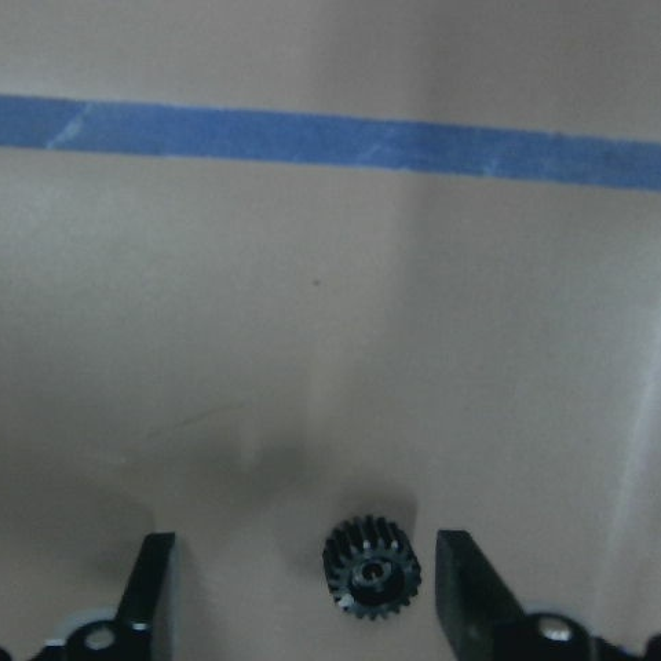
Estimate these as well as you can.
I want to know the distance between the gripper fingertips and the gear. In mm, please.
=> 18 mm
